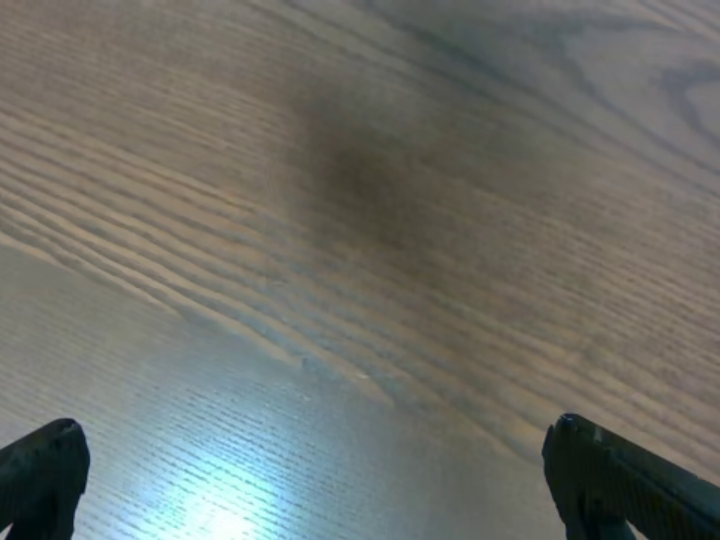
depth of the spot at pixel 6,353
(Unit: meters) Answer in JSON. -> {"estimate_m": 0.273}
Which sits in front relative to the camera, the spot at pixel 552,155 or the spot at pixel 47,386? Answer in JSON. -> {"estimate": "spot at pixel 47,386"}
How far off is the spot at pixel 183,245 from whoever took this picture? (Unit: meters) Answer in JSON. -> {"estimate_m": 0.290}
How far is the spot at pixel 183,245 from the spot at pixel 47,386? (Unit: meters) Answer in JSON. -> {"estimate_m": 0.116}
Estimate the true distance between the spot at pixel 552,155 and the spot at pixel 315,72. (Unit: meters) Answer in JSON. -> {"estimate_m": 0.160}
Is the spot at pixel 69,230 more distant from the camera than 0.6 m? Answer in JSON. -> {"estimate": false}
